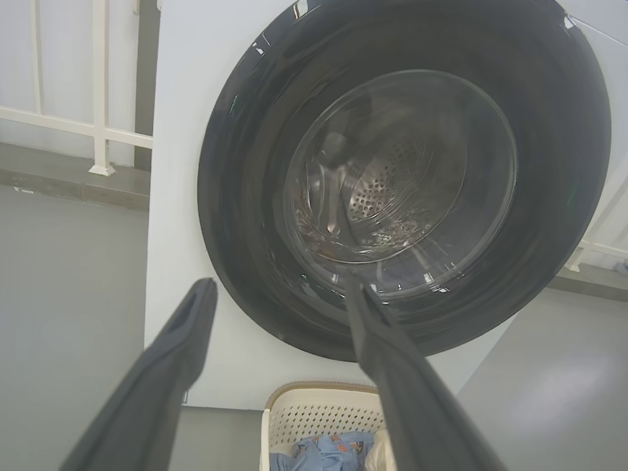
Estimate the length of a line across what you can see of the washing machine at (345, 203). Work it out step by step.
True size ≈ 54.2 cm
Endpoints: (150, 203), (597, 203)
Size in pixels = 597 - 150 = 447 px
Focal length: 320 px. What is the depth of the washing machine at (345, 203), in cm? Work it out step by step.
Depth = focal length · true size / size in pixels = 320 · 54.2 / 447 = 38.8 cm
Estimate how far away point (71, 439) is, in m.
0.479
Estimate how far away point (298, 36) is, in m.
0.284
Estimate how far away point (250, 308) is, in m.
0.429
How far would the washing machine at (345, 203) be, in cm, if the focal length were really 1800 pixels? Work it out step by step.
Depth = focal length · true size / size in pixels = 1800 · 54.2 / 447 = 218.3 cm
